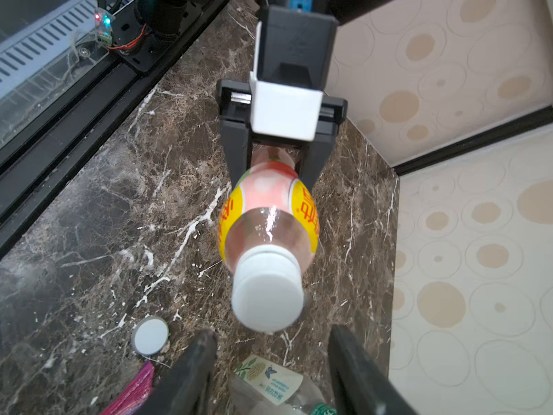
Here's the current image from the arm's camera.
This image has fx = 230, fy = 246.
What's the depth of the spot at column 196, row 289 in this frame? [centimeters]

Close to 33.6 cm.

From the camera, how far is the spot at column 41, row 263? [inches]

The camera is 9.8 in from the spot at column 41, row 263.

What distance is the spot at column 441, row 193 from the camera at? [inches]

Roughly 28.4 in from the viewpoint.

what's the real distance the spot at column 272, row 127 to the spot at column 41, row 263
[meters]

About 0.303 m.

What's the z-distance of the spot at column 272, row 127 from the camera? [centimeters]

I'd say 10.7 cm.

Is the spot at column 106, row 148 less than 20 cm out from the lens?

No.

